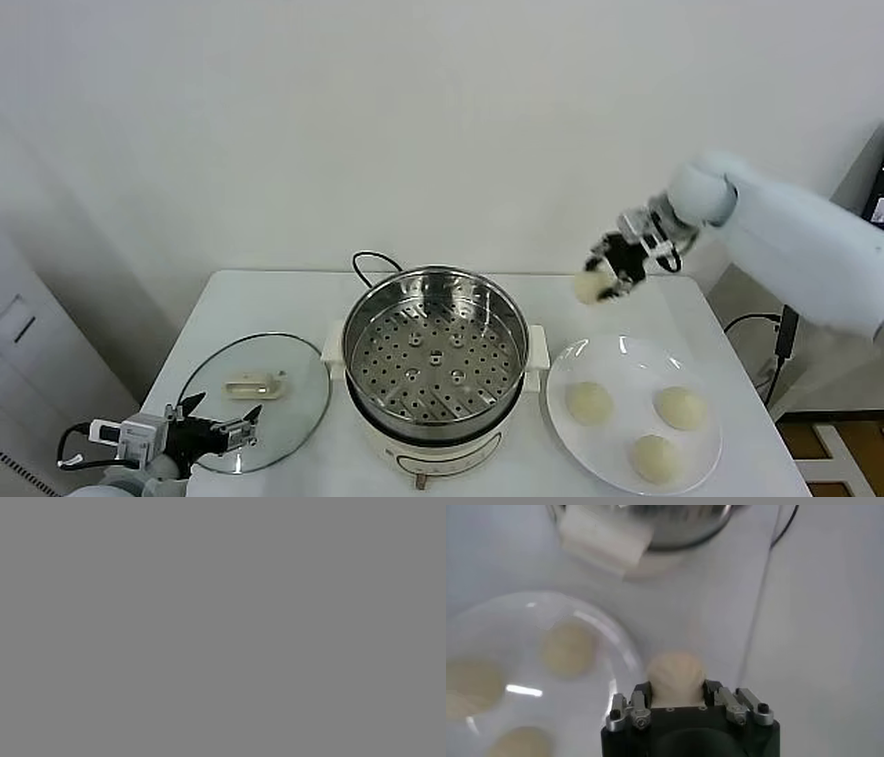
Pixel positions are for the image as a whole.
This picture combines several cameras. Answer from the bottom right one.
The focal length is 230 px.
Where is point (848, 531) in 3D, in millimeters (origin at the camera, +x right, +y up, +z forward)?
(535, 306, 659)

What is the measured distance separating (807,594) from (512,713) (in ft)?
2.261

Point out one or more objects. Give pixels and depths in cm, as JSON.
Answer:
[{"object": "steamer", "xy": [646, 519], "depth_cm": 22.5}]

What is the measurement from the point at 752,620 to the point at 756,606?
3.7 centimetres

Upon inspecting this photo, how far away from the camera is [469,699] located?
0.324 meters

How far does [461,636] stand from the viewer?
0.316 meters

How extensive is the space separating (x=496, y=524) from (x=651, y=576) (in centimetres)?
26.2

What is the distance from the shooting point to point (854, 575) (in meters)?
0.663

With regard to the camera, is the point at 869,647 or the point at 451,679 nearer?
the point at 451,679

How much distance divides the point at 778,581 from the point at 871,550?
40.8 cm

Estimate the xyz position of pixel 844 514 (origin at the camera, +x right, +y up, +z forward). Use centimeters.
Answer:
(52.1, 35.3, 65.5)

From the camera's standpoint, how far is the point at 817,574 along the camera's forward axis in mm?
603

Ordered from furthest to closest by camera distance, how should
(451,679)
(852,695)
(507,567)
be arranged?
(852,695)
(507,567)
(451,679)

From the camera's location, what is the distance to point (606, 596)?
408 millimetres

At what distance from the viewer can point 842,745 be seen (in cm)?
60.6

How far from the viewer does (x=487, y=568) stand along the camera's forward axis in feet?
1.128

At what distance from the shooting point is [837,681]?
2.011 ft

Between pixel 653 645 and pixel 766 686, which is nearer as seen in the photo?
pixel 653 645
